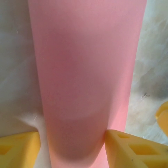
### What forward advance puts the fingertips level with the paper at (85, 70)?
0.7 cm

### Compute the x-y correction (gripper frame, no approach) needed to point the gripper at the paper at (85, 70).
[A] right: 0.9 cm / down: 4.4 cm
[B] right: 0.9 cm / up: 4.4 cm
B

